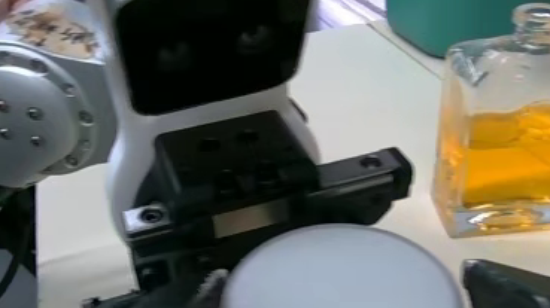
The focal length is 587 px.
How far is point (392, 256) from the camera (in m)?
0.101
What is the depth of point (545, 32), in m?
0.330
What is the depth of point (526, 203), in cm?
38.0
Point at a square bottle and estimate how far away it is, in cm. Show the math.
Pixel: (521, 129)
Edge pixels: (516, 230), (544, 4)
Size in the image = √((544 - 516)² + (230 - 4)²) = 228 px
Physical size ≈ 14.2 cm
Depth = focal length · physical size / size in the image = 587 · 14.2 / 228 = 36.6 cm
